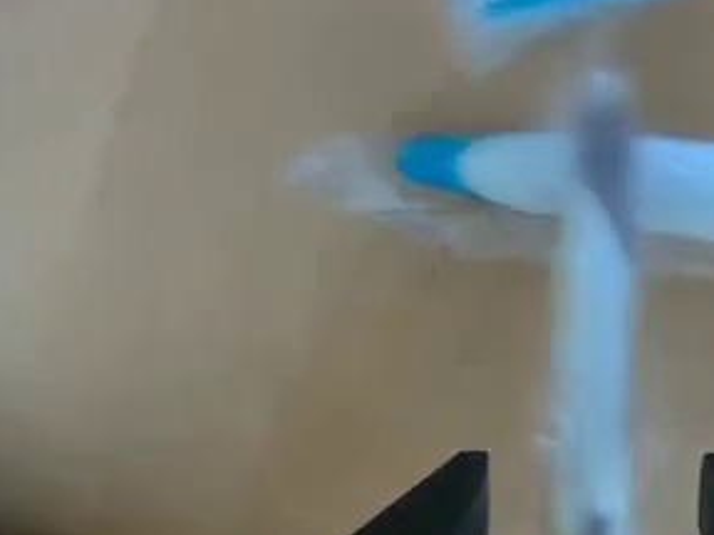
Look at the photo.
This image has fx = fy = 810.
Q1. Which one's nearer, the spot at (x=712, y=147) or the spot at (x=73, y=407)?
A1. the spot at (x=712, y=147)

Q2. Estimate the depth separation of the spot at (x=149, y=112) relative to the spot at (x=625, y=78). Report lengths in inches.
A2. about 1.2 inches

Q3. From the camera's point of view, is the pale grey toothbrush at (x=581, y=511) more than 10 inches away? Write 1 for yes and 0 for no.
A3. 0

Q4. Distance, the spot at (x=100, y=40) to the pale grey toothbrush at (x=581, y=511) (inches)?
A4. about 4.3 inches

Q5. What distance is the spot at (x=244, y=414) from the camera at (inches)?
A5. about 6.2 inches

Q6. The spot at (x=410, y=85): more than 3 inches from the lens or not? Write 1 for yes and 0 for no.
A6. 1

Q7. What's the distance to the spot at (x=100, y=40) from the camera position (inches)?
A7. about 5.6 inches

